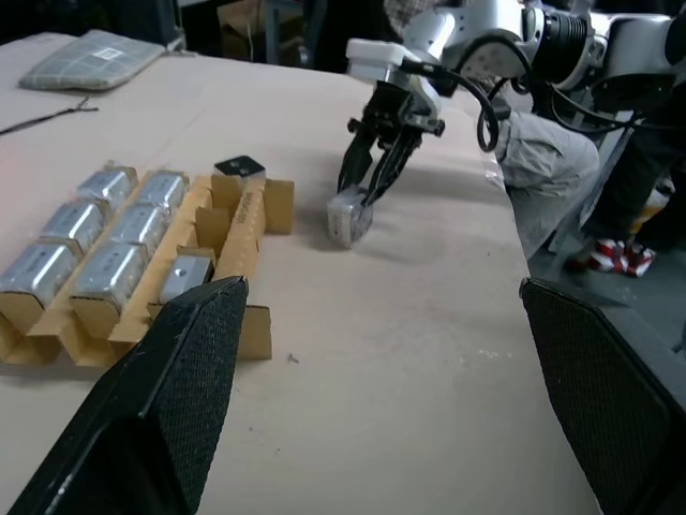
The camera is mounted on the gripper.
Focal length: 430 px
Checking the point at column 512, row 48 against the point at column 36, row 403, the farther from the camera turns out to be the point at column 512, row 48.
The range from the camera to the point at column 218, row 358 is 0.082 meters.
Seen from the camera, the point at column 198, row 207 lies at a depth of 0.310 meters.
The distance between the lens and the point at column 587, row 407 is 0.075 meters.
